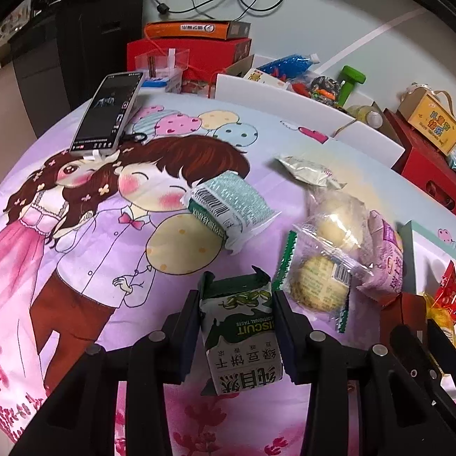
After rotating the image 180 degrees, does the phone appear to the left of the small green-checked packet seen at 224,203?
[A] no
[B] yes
A
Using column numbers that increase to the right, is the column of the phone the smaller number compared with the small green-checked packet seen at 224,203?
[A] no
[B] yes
B
